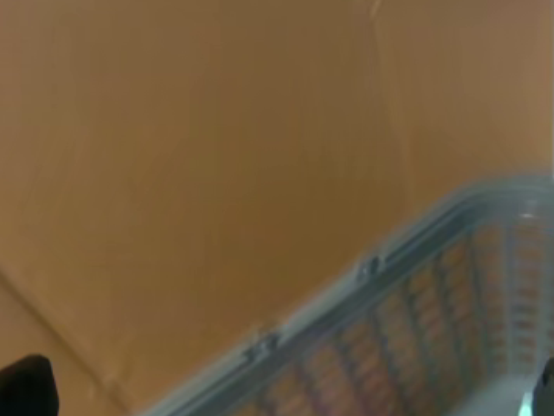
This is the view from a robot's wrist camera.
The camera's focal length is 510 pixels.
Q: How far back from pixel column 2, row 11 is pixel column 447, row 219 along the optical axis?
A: 7.4 cm.
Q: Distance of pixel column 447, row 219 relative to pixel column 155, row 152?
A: 24.6 cm.
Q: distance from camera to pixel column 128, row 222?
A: 43.8 cm.
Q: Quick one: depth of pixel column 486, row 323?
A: 48.1 cm.
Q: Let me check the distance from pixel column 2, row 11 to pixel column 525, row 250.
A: 43.5 cm.
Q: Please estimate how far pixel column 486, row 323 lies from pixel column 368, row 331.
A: 14.7 cm.
